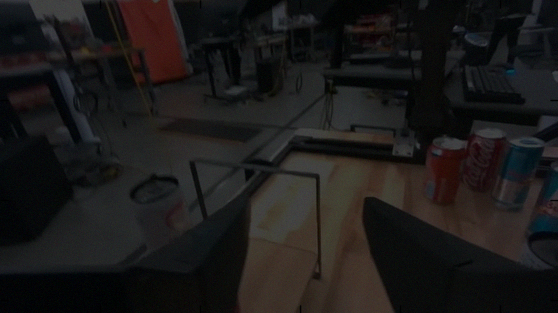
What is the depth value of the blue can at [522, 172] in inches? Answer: Approximately 19.2 inches.
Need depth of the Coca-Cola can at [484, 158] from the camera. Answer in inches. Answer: Approximately 21.9 inches.
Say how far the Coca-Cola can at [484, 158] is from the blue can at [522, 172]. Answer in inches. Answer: Approximately 3.0 inches.
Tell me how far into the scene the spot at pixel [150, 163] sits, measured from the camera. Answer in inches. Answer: Approximately 113.8 inches.
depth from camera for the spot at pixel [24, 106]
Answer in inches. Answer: Approximately 161.0 inches.
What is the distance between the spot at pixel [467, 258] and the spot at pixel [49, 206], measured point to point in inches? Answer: Approximately 106.7 inches.
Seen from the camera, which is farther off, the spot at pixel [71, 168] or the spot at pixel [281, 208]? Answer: The spot at pixel [71, 168].
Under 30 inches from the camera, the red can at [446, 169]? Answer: Yes.
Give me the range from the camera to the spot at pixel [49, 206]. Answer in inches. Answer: Approximately 82.0 inches.
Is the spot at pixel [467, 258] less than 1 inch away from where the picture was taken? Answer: No.
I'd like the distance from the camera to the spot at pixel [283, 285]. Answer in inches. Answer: Approximately 14.6 inches.
